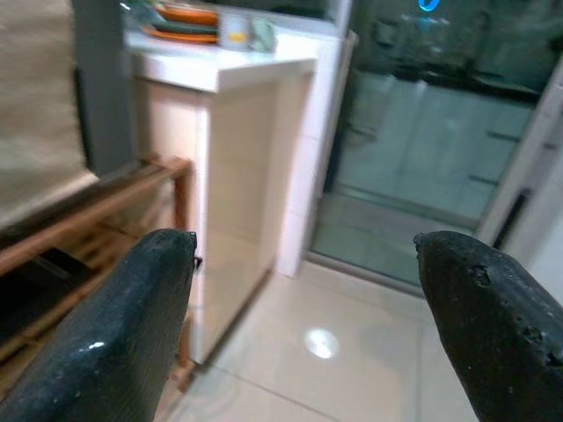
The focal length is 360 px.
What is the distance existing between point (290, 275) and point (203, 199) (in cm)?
73.5

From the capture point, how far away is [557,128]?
98.5 cm

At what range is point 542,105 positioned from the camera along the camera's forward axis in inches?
37.89

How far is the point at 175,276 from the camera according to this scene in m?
0.082

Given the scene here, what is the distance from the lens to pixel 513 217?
1123mm

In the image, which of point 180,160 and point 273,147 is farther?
point 273,147

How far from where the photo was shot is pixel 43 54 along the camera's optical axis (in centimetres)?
34.6

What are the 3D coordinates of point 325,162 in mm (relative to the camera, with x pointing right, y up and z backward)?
(150, 147, -1207)

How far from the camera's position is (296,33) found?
0.992 meters

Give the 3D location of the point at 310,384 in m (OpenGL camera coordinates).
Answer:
(0.078, -0.477, -0.942)

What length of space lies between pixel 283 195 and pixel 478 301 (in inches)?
41.56

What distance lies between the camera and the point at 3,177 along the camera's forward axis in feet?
1.103

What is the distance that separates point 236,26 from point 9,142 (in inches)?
26.58

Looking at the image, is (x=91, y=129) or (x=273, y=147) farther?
(x=273, y=147)

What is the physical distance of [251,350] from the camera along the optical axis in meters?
1.007

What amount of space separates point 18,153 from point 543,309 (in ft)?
1.385

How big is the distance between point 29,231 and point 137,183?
168 millimetres

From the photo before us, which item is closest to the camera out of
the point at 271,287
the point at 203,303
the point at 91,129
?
the point at 91,129

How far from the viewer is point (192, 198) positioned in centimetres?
66.1

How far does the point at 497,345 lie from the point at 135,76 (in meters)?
0.628

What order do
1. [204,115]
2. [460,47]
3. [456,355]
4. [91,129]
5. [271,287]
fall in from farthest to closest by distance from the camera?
[271,287]
[460,47]
[204,115]
[91,129]
[456,355]

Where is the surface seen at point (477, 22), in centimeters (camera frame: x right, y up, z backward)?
(53.7, 50.3, -97.4)

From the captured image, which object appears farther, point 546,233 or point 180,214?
point 546,233
